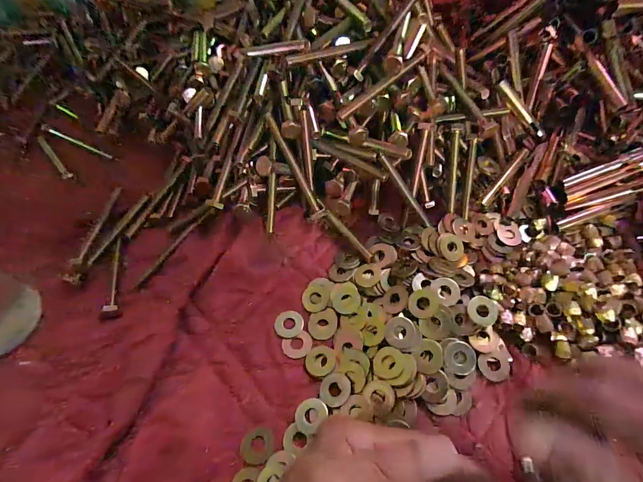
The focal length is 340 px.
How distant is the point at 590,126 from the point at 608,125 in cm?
1.4

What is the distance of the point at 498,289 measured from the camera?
10.64 inches

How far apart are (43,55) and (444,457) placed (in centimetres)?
65.7

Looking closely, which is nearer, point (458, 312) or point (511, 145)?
point (458, 312)

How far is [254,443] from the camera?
24.7cm

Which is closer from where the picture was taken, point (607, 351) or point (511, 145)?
point (607, 351)

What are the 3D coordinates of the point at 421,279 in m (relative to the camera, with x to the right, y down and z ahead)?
(0.086, 0.034, 0.280)

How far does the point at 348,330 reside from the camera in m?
0.281

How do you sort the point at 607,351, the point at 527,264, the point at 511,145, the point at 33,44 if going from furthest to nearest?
1. the point at 33,44
2. the point at 511,145
3. the point at 527,264
4. the point at 607,351

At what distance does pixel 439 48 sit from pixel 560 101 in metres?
0.131

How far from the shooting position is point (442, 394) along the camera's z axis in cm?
24.9

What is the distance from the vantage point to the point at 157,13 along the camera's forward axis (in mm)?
447

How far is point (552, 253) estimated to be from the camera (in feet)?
0.924

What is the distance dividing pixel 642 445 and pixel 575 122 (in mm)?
300

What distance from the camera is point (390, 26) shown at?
30.8 centimetres

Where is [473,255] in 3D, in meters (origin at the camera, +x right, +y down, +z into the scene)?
(0.143, 0.014, 0.305)

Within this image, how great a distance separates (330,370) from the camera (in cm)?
26.8

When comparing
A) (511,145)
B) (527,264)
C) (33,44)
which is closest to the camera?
(527,264)

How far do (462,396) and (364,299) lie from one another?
0.107 metres

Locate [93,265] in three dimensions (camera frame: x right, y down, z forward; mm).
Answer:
(-213, 25, 341)

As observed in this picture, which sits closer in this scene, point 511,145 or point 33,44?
point 511,145

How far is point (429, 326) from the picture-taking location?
26.5 cm

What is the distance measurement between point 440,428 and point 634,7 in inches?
15.67
